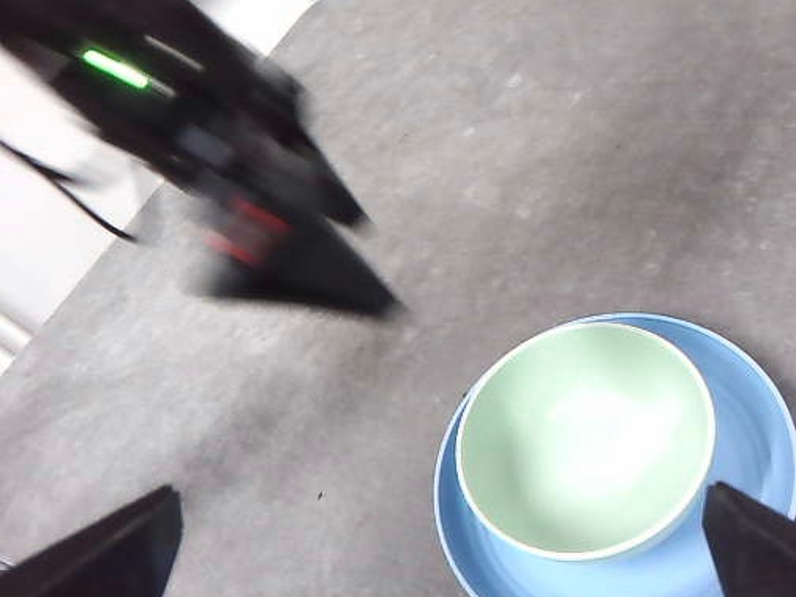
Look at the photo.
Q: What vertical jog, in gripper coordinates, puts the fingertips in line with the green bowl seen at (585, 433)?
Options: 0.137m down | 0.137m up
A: 0.137m down
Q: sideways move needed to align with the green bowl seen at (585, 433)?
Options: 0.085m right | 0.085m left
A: 0.085m right
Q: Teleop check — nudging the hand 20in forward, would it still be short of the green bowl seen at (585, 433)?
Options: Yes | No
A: No
